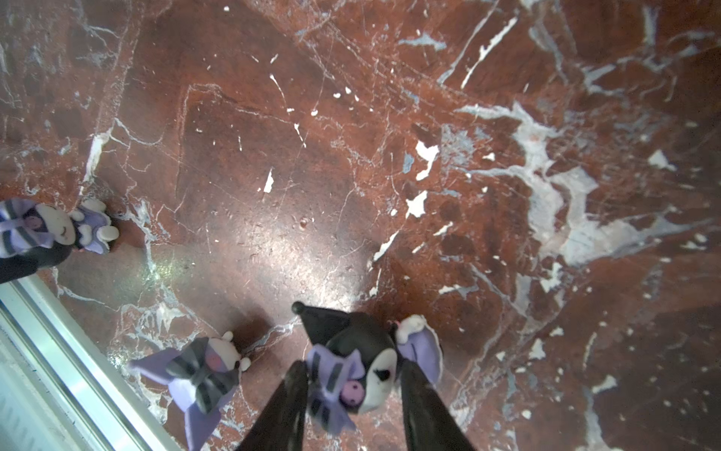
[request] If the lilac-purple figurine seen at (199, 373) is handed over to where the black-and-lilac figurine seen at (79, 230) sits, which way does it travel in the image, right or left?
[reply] Left
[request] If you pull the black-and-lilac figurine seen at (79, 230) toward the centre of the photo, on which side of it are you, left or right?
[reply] Right
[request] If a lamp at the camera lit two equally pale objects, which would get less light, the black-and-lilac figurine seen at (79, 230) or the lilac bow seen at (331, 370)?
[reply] The black-and-lilac figurine
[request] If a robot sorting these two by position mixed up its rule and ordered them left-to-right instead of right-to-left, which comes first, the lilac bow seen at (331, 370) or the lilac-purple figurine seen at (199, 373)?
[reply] The lilac-purple figurine
